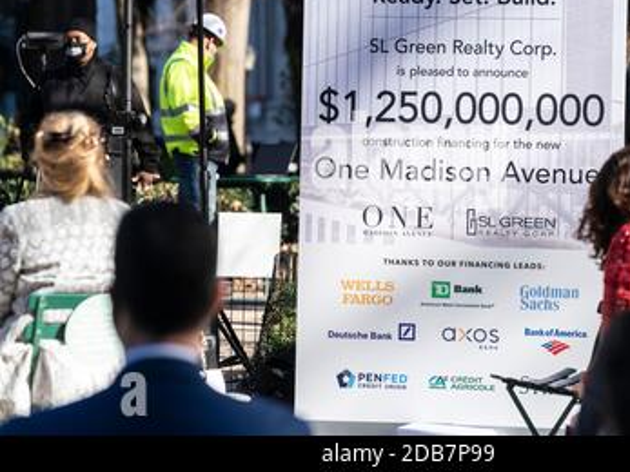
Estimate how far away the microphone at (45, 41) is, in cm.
1335.2
